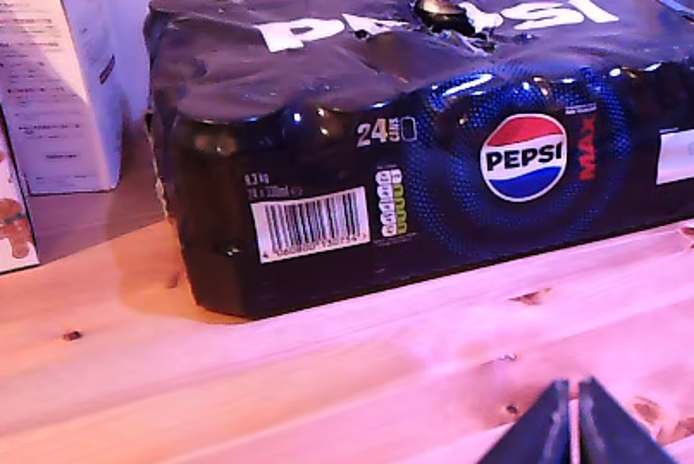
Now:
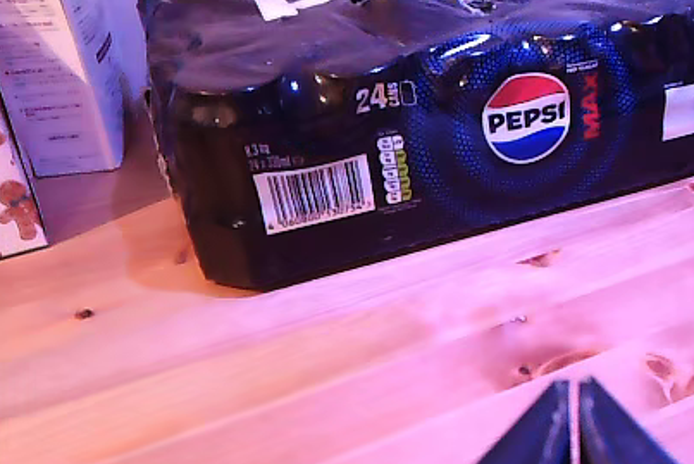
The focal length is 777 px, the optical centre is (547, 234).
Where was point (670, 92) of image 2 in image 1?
[666, 137]
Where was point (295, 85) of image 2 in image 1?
[298, 117]
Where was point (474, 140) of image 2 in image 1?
[471, 177]
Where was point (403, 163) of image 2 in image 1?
[400, 196]
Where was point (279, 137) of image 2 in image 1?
[279, 167]
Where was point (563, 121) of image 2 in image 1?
[560, 162]
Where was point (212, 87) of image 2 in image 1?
[216, 115]
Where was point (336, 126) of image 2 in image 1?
[336, 159]
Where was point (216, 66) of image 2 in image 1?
[220, 95]
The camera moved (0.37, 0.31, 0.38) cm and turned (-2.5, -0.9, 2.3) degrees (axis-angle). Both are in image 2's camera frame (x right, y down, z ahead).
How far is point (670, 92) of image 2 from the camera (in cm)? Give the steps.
Match in image 1: (666, 137)
Lens distortion: small
Without the rotation = (666, 137) rotated by (2.5, 0.9, -2.3) degrees = (675, 97)
Parallax in x = 675 - 670 = 5 px, too small to triangulate
Depth by eye ≈ 51.3 cm
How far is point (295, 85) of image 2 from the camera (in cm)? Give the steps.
Match in image 1: (298, 117)
Lens distortion: small
Without the rotation = (298, 117) rotated by (2.5, 0.9, -2.3) degrees = (304, 93)
Parallax in x = 304 - 295 = 9 px, too small to triangulate
Depth by eye ≈ 40.1 cm
